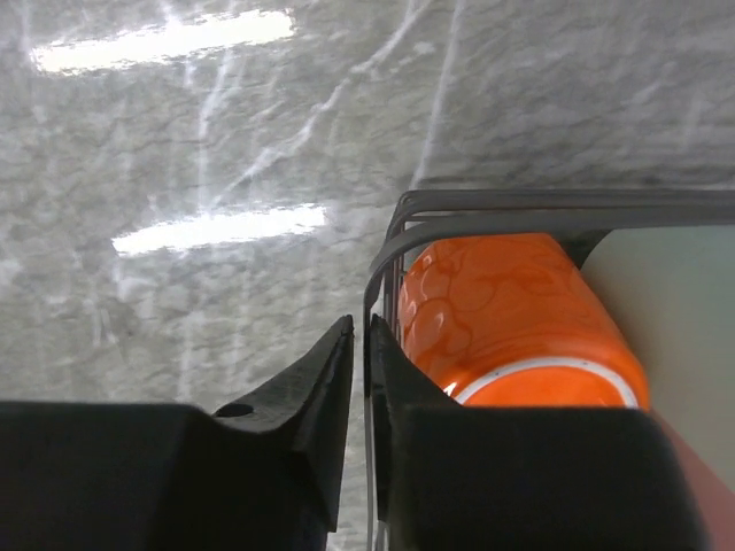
To line the gripper up with the orange mug near (505, 311), it needs to move 5.0 centimetres right.
The axial distance from the jaws to the orange mug near (505, 311) is 0.8 centimetres.
